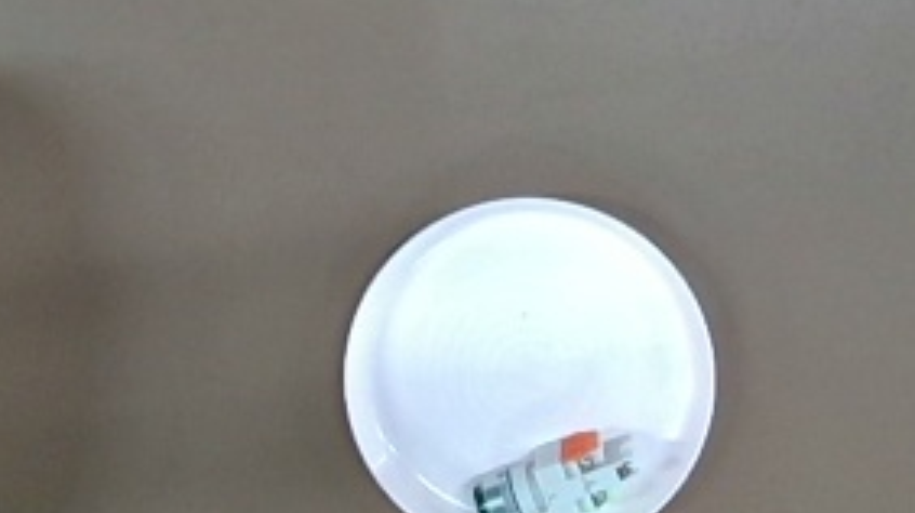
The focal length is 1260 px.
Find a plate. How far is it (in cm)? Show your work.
Location: (527, 319)
Edge pixels: (345, 379), (715, 379)
Apparent span = 715 - 345 = 370 px
Real span ~ 18.5 cm
Distance from the camera = focal length * real span / apparent span = 1260 * 18.5 / 370 = 63.0 cm
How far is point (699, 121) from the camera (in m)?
0.626
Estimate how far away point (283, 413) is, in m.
0.650
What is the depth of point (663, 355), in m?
0.634
